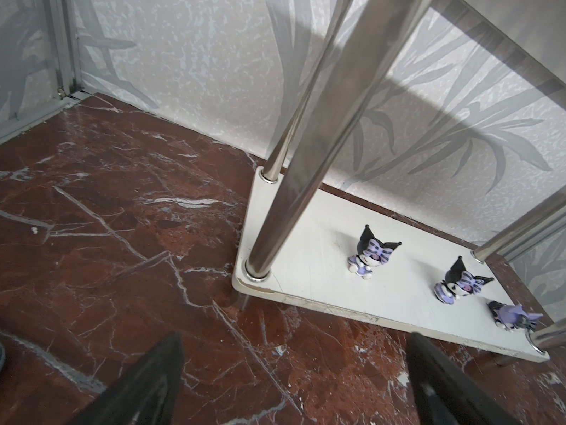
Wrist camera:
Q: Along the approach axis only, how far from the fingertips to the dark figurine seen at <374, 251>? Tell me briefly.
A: Close to 16cm.
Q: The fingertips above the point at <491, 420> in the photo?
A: Yes.
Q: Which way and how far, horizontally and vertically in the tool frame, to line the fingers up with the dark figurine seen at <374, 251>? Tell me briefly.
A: You'd move 9cm right and 7cm down.
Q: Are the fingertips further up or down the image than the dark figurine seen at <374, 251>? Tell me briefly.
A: The fingertips are further down in the image.
